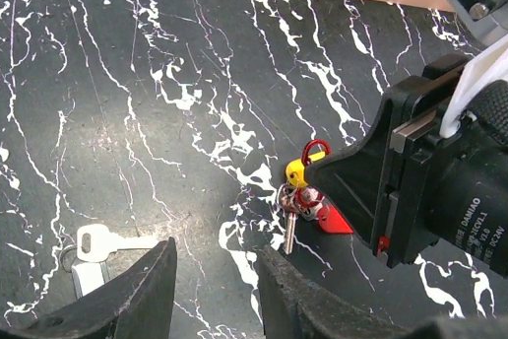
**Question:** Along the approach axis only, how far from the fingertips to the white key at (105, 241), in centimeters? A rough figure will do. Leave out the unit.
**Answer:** 6

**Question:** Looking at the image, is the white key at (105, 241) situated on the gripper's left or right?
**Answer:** left

